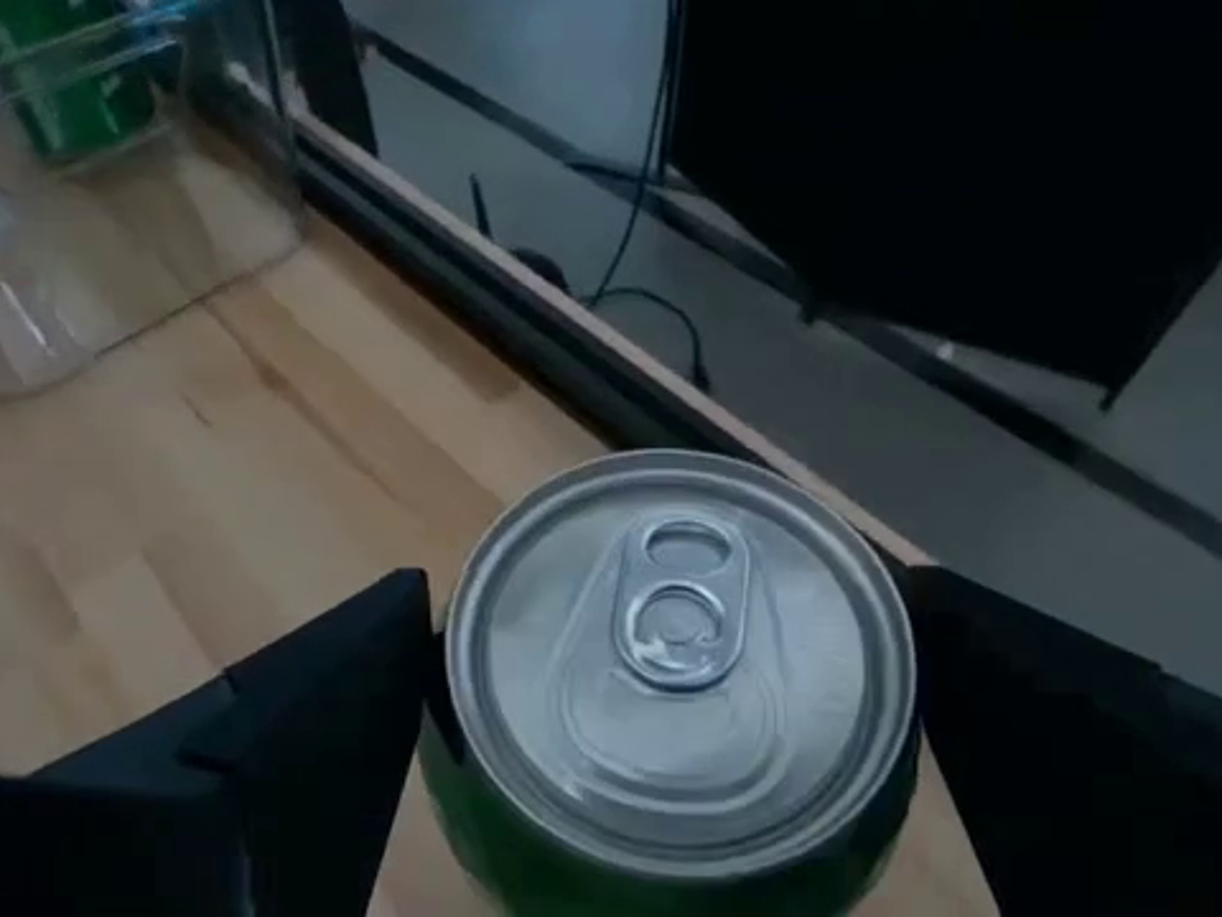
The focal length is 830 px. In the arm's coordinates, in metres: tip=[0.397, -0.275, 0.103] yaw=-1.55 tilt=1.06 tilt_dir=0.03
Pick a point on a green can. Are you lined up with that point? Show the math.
Green can: at (678, 676)
Where the gripper would land, going straight down: (652, 600)
Offset right in the image ≈ 0.001 m
Offset up in the image ≈ -0.016 m
Image right, in the arm's axes = (cos(yaw), sin(yaw)) = (cos(-1.55), sin(-1.55)) = (0.021, -1.000)
Image up, in the arm's axes = (-sin(yaw), cos(yaw)) = (1.000, 0.021)
Move = offset right · image right + offset up · image up = 0.001 · (0.021, -1.000) + (-0.016) · (1.000, 0.021) = (-0.016, -0.001) m
Goal = tip + move = (0.397, -0.275) + (-0.016, -0.001) = (0.381, -0.276) m
Length of the move = √((-0.016)² + (-0.001)²) = 0.016 m
Lined up (within 0.02 m)? 0.016 < 0.02, so yes
